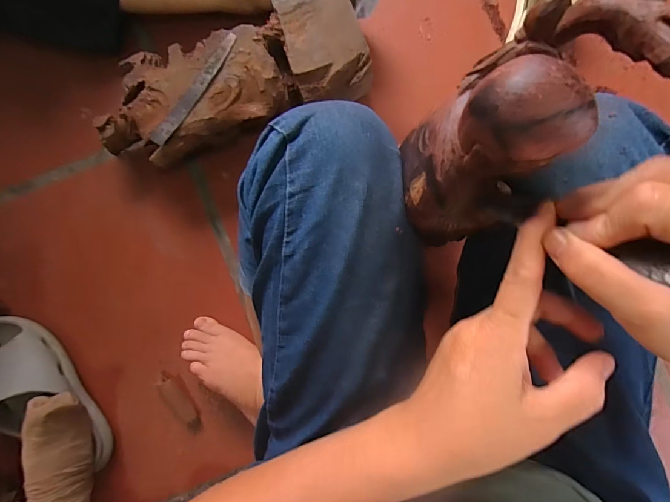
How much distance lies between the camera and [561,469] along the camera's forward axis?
0.959 ft

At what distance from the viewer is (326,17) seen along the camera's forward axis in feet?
1.629

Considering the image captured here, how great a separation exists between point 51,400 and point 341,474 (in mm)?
433

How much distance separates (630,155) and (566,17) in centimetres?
10.7

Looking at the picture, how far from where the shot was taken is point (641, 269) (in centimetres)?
17.7

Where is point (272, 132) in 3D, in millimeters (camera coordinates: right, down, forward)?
(-46, -89, 290)

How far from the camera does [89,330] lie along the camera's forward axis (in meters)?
0.558

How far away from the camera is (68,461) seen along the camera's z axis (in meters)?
0.488

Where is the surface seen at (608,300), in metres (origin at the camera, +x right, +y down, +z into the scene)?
(0.125, 0.023, 0.178)

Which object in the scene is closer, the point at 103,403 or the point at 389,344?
the point at 389,344

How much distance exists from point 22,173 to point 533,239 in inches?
36.84

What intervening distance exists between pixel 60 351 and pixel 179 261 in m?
0.198

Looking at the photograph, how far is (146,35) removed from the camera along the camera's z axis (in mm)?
587

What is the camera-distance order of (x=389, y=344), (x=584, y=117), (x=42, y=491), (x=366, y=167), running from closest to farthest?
(x=584, y=117), (x=366, y=167), (x=389, y=344), (x=42, y=491)

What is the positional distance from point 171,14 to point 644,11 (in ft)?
1.980

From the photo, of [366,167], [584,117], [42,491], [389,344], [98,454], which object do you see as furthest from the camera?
[98,454]

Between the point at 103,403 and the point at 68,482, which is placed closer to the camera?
the point at 68,482

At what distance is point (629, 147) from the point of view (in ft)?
0.813

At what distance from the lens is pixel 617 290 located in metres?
0.175

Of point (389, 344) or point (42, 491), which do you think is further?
point (42, 491)

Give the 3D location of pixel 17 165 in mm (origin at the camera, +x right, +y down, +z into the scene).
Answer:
(-655, -177, 802)

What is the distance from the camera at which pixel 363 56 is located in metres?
0.496

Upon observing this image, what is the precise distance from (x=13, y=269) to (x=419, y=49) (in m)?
0.688
